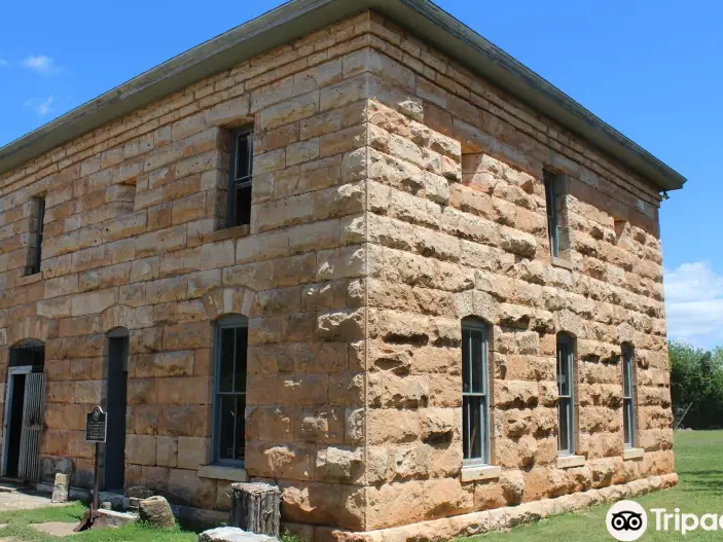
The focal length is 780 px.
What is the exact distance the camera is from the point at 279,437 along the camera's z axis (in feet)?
29.5

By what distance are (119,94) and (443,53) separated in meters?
5.11

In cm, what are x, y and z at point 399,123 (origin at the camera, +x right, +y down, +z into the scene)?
(45, -176, 932)

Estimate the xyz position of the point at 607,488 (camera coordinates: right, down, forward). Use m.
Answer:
(3.92, 3.46, 12.50)

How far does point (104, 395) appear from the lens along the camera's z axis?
11.8m

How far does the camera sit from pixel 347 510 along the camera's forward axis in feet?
26.9

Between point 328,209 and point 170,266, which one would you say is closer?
point 328,209

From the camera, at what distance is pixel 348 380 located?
844 cm

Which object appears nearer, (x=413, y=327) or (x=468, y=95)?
(x=413, y=327)

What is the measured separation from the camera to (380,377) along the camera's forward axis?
27.6ft

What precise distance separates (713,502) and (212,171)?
9.03m

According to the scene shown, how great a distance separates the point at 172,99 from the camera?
11.6 meters

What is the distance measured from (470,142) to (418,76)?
1288 millimetres

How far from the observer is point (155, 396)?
10765mm

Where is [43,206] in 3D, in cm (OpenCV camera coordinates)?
(-591, -121, 1465)

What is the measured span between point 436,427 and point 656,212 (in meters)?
9.28

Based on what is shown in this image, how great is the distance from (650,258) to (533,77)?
573 cm

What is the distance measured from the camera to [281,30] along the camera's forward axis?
381 inches

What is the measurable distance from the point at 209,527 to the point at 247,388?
5.76 feet

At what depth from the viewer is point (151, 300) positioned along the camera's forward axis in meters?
11.1

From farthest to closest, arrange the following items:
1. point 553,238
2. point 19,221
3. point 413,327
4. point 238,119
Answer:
1. point 19,221
2. point 553,238
3. point 238,119
4. point 413,327

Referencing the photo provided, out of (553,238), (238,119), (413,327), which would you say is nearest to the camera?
(413,327)

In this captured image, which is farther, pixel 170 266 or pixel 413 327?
pixel 170 266
